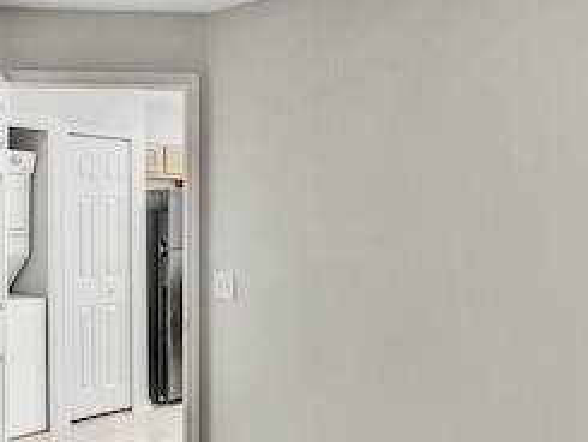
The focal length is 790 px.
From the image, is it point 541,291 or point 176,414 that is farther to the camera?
point 176,414

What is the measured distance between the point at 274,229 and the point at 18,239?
2.66 meters

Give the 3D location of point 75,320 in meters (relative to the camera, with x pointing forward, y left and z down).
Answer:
(5.34, 1.51, 0.69)

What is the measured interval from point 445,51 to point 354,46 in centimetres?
40

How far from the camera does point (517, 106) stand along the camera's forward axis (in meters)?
2.69

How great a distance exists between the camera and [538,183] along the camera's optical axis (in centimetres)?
263

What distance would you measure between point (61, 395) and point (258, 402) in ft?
7.66

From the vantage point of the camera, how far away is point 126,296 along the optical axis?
18.9 ft

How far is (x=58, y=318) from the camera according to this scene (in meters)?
5.21

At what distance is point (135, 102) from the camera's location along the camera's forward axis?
18.8ft

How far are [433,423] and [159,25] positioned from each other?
207cm

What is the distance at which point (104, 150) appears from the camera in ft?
18.4

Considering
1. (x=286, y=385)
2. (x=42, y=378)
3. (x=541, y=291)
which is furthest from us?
(x=42, y=378)

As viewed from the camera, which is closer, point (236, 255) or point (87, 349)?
point (236, 255)

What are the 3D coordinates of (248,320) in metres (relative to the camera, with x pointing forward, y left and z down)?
(3.41, 0.20, 0.44)

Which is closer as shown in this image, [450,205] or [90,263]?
[450,205]

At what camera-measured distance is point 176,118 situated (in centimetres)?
642

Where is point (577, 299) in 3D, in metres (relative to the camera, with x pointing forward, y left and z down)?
(2.55, -0.89, 0.25)

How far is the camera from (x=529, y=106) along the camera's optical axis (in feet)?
8.73

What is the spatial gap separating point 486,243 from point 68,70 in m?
1.94

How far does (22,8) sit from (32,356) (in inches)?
98.7

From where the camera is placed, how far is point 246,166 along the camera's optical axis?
11.3ft

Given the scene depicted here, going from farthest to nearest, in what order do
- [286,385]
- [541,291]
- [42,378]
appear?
[42,378]
[286,385]
[541,291]
